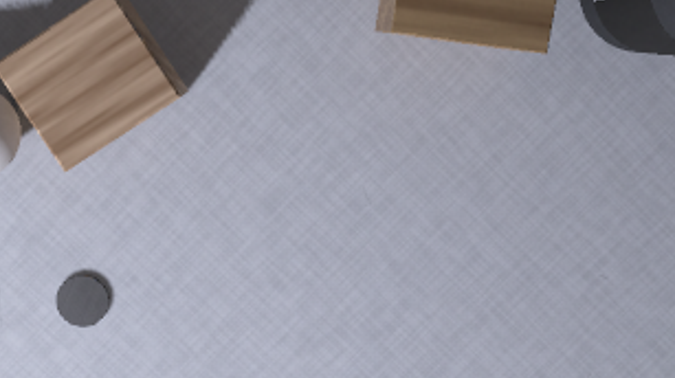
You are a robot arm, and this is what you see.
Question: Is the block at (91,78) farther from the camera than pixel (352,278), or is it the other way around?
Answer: Pixel (352,278).

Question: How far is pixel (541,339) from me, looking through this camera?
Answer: 36.9 cm.

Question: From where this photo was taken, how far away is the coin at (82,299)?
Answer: 35.3 cm.

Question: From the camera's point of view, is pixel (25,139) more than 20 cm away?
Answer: Yes.

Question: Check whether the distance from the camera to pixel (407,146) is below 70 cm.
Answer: Yes.

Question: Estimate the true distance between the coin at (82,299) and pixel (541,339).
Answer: 17.2 cm.

